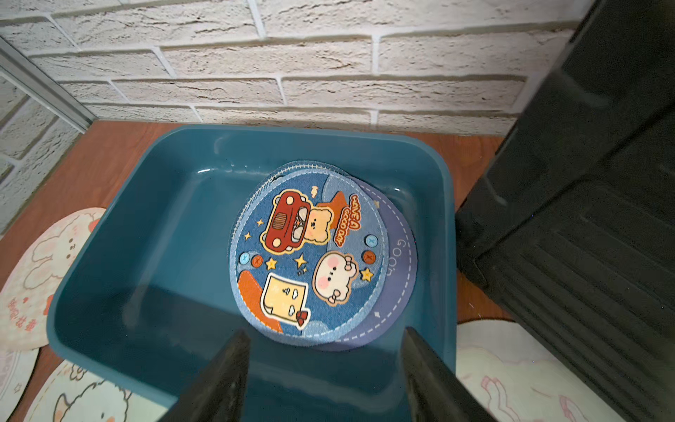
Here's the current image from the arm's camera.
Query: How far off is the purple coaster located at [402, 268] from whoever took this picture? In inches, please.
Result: 9.5 inches.
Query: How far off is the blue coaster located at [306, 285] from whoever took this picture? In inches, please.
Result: 9.5 inches.
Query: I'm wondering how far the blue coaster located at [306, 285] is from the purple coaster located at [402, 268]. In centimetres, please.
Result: 9.9 centimetres.
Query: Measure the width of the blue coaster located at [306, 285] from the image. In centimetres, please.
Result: 18.4 centimetres.
